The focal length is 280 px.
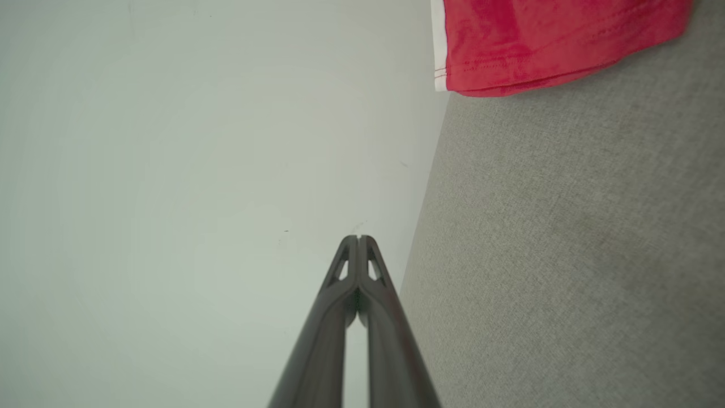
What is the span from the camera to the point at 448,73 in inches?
6.72
